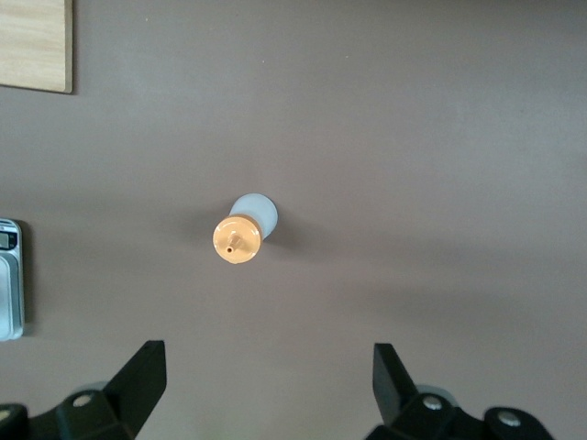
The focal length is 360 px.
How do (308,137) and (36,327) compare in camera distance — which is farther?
(36,327)

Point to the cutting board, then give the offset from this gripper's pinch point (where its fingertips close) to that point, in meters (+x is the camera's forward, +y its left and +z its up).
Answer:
[34,43], offset (0.331, 0.356, 0.310)

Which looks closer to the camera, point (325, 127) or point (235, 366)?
point (325, 127)

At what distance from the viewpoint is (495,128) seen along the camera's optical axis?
509mm

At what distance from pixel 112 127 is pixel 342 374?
53.7 cm

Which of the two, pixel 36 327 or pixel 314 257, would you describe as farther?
pixel 36 327

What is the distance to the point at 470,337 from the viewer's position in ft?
1.882

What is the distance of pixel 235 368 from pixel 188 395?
0.333ft

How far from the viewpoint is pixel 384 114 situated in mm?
510

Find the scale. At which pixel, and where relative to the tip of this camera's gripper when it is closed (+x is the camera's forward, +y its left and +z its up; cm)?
(10, 280), offset (38.2, 43.2, -3.3)

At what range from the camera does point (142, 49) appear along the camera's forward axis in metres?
0.505

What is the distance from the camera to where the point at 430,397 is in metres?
0.109

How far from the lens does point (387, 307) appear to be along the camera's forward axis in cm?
56.8

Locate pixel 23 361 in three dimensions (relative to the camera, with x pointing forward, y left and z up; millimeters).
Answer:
(612, 474, -244)

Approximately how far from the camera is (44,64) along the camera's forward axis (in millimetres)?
499

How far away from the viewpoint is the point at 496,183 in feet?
1.719

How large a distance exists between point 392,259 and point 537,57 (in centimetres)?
34.9

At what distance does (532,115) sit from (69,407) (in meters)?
0.606

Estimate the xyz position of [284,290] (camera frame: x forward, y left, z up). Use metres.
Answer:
(0.569, 0.018, -0.110)
